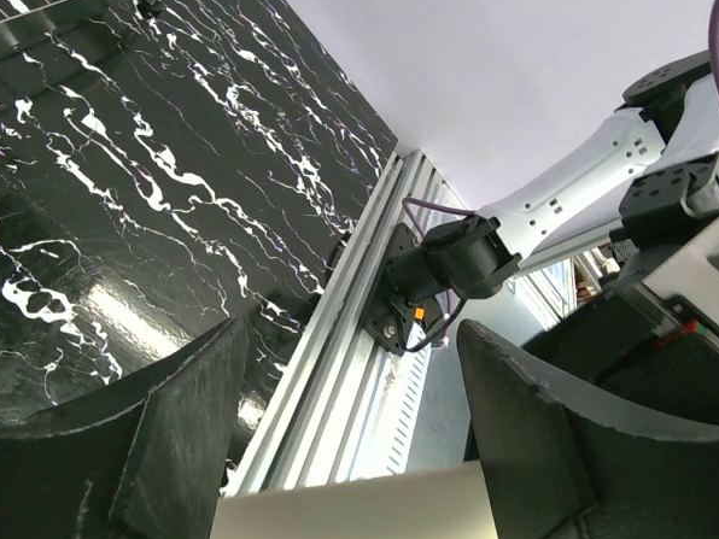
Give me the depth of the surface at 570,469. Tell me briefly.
Depth: 73 mm.
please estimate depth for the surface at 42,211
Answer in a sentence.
The depth is 324 mm.
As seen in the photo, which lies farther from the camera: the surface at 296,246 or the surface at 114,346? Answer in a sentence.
The more distant is the surface at 296,246.
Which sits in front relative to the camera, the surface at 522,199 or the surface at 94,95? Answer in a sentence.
The surface at 94,95 is the nearer one.
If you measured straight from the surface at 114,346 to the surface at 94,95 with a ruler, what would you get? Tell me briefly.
Around 215 mm.
